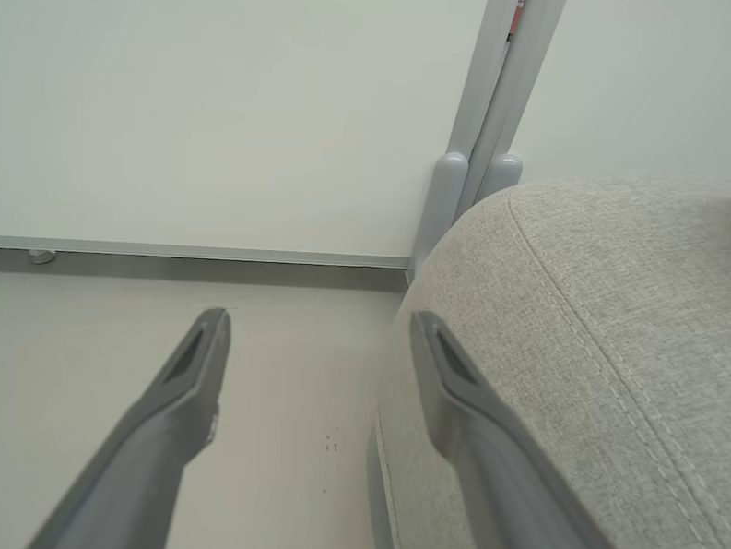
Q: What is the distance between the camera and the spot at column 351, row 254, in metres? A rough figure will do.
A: Approximately 0.66m.
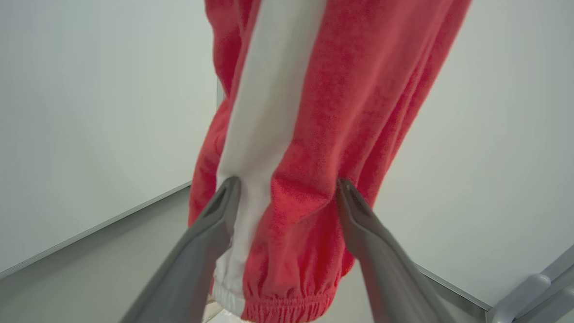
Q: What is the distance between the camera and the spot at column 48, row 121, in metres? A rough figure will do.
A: Approximately 0.42m.
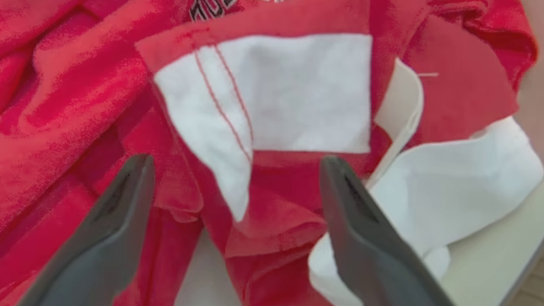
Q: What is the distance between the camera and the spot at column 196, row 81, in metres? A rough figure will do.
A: Approximately 0.12m.
